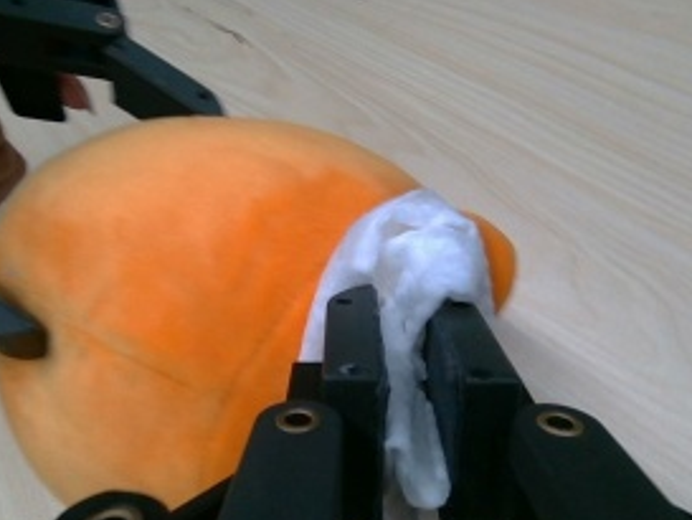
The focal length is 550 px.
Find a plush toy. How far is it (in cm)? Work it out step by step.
Pixel: (168, 234)
Edges: (39, 469), (258, 122)
Size in the image = √((258 − 39)² + (469 − 122)²) = 410 px
True size ≈ 8.9 cm
Depth = focal length × true size / size in the image = 550 × 8.9 / 410 = 11.9 cm
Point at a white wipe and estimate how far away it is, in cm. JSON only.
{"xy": [411, 247], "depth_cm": 9.7}
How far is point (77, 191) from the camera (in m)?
0.127
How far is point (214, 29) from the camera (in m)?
0.386
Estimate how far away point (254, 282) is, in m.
0.111
